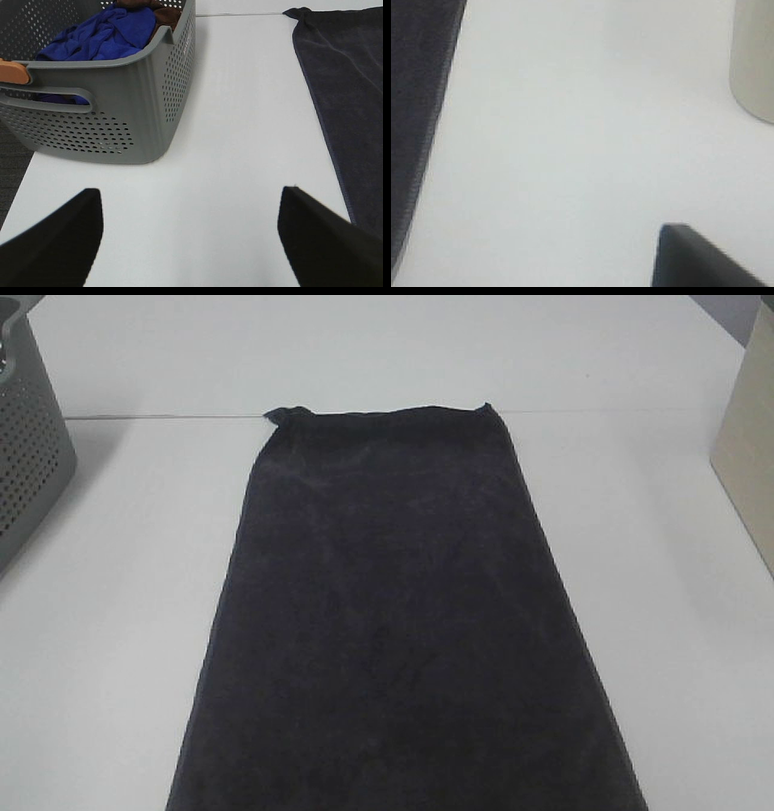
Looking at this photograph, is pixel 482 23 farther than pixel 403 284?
Yes

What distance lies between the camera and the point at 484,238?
1.151 ft

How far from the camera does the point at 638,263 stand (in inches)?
13.94

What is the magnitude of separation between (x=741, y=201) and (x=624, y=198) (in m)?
0.071

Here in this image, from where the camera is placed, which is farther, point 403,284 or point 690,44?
point 690,44

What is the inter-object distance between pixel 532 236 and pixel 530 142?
65 mm

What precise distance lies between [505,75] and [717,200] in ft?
0.533

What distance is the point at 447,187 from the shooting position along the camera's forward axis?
1.196 ft

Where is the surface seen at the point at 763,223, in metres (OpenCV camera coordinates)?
(0.107, 0.048, 0.376)

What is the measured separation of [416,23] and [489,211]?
0.161 meters

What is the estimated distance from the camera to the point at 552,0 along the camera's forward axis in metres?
0.451

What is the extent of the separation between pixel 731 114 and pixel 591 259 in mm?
143

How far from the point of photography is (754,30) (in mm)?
374

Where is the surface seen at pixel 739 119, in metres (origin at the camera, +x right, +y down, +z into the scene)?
(0.103, -0.016, 0.412)

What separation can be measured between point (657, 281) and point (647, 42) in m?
0.334

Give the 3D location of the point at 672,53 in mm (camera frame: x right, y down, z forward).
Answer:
(65, -65, 435)

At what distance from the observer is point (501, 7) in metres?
0.442

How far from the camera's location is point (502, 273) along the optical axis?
342 millimetres

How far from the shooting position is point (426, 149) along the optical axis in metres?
0.375

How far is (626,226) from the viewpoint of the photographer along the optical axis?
14.37 inches
